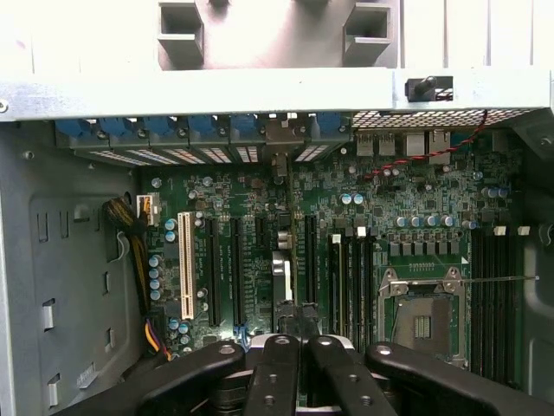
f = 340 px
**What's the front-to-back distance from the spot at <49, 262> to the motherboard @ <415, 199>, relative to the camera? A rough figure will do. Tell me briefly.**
The gap is 5 inches.

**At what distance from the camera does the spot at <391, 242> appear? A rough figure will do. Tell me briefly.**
It's about 11 inches away.

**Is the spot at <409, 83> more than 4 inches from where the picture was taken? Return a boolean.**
true

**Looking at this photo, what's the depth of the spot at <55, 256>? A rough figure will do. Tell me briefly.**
Maybe 7 inches.

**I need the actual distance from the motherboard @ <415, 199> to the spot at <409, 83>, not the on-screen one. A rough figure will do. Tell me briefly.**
About 7 inches.

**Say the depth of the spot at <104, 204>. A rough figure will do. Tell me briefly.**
8 inches.

